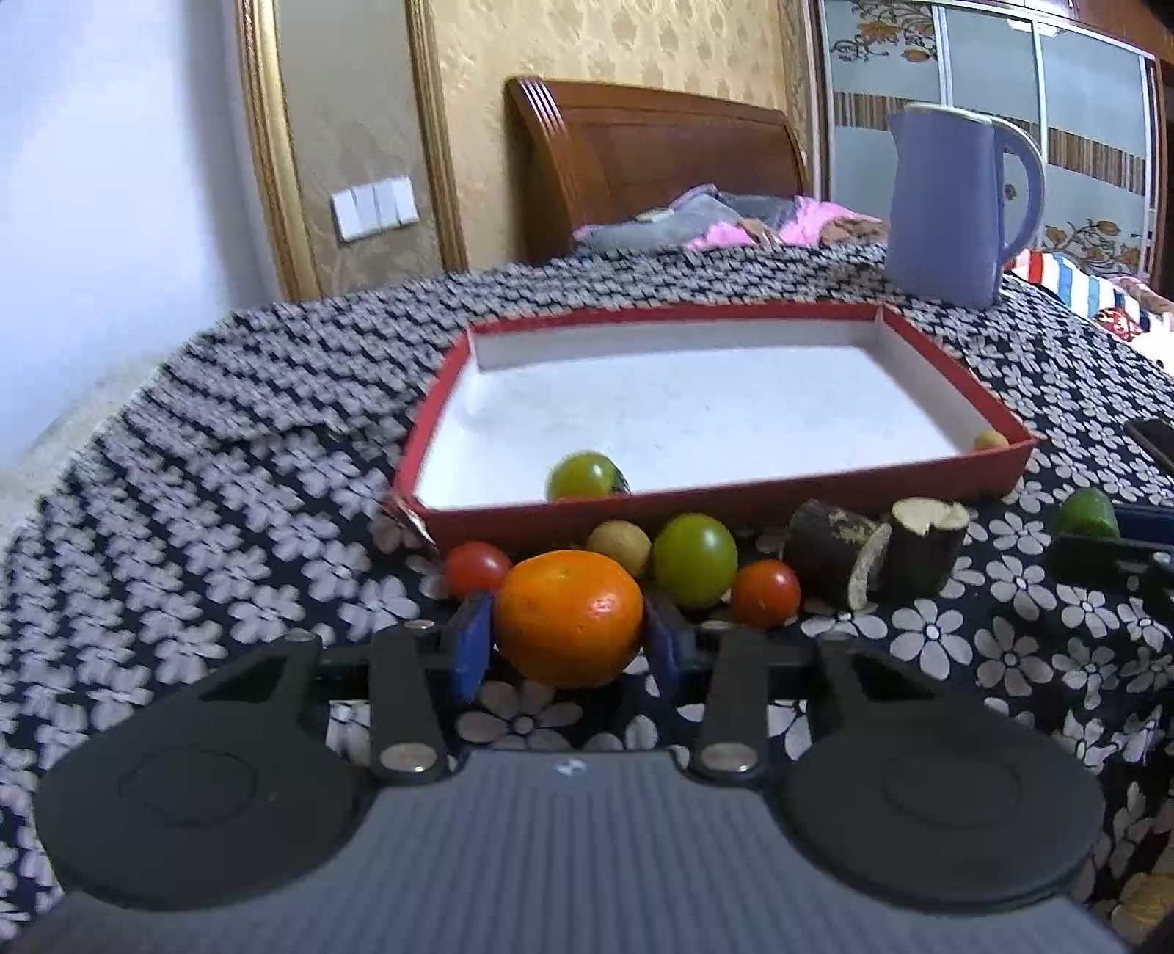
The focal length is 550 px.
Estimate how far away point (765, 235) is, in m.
1.114
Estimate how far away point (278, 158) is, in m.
0.719
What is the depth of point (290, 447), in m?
0.331
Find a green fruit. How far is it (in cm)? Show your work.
Pixel: (695, 551)
Edges: (663, 529), (726, 590)
Size in pixels = sqrt((726 - 663)^2 + (590 - 529)^2) = 88 px
True size: about 3.2 cm
Distance = focal length * true size / size in pixels = 550 * 3.2 / 88 = 20.0 cm
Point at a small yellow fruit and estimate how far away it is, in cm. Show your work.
Pixel: (621, 541)
Edges: (596, 527), (647, 559)
Size in pixels = sqrt((647 - 596)^2 + (559 - 527)^2) = 60 px
True size: about 2.3 cm
Distance = focal length * true size / size in pixels = 550 * 2.3 / 60 = 21.1 cm
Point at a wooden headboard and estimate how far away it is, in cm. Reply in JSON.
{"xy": [605, 153], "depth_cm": 125.3}
